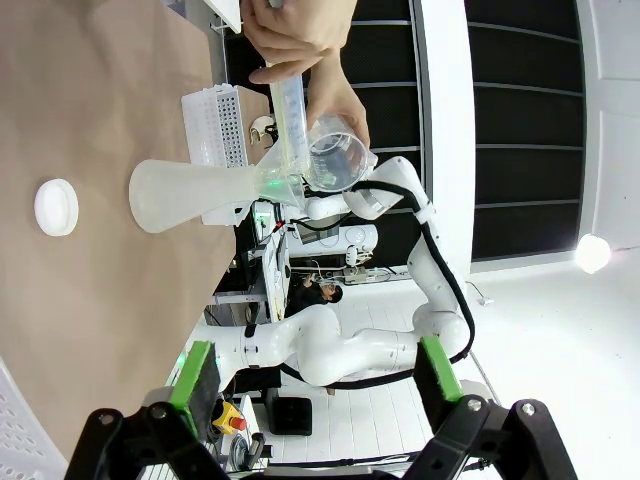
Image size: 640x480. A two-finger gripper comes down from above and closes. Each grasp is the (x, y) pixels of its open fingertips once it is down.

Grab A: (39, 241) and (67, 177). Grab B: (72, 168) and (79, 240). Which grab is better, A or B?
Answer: A

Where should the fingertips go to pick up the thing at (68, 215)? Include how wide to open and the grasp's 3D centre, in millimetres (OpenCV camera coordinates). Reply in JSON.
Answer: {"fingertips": [[50, 169], [61, 246]], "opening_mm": 73, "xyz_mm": [-245, -35, 273]}

